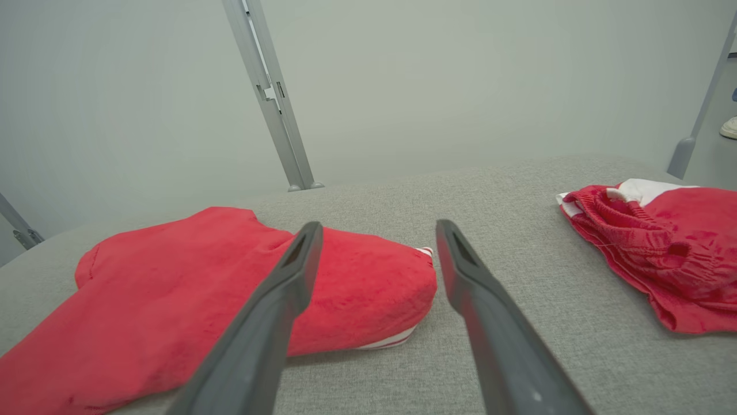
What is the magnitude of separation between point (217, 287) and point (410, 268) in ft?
0.482

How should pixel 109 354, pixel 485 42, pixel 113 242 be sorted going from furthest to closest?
pixel 485 42
pixel 113 242
pixel 109 354

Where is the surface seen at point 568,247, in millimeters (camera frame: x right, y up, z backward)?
(180, -37, -251)

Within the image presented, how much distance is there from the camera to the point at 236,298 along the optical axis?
0.674ft

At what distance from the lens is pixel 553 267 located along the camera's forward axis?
235 mm

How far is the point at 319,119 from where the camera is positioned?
27.03 inches

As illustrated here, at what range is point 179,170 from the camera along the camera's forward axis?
782mm

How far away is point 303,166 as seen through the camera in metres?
0.757

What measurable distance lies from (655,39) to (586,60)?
0.458ft

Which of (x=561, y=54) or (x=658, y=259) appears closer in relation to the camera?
(x=658, y=259)

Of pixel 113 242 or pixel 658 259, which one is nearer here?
pixel 658 259

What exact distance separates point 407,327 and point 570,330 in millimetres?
111

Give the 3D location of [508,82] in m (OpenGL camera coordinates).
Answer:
(0.308, 0.272, -0.615)

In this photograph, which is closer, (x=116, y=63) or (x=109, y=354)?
(x=109, y=354)

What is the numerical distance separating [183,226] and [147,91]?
1.844 feet

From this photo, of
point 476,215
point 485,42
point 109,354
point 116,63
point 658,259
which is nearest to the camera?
point 658,259

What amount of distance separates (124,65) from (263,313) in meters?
0.873

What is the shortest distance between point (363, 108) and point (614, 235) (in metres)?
0.560

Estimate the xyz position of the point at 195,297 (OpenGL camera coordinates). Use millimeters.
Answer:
(-139, -73, -225)

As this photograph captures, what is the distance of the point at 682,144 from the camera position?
2.132 ft

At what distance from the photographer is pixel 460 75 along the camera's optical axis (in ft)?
2.014

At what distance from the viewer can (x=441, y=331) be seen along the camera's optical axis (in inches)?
8.05

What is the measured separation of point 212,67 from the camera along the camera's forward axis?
0.638 meters
